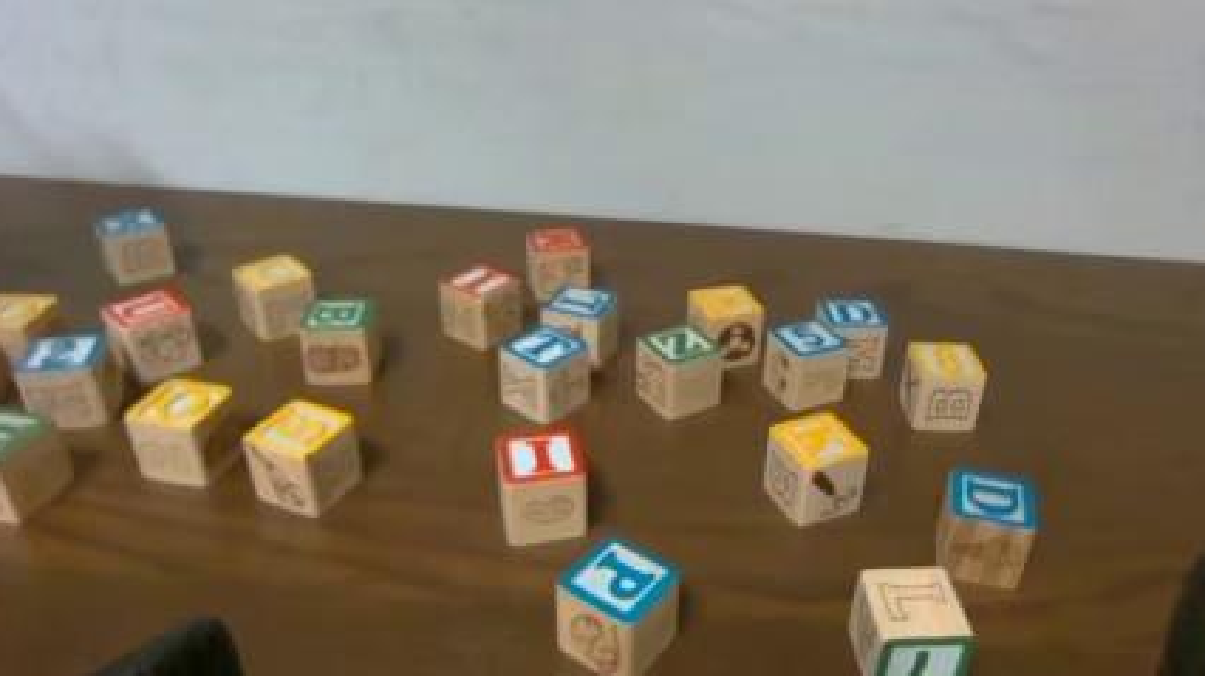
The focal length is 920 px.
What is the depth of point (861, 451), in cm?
36.2
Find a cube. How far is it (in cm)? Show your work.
Pixel: (623, 584)
Opposite edges: (564, 574), (669, 641)
Size in pixels = √((669 − 564)² + (641 − 574)²) = 125 px
Physical size ≈ 4.1 cm
Depth = focal length × physical size / size in pixels = 920 × 4.1 / 125 = 30.2 cm
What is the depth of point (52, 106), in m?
0.60
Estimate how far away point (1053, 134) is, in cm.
58.0
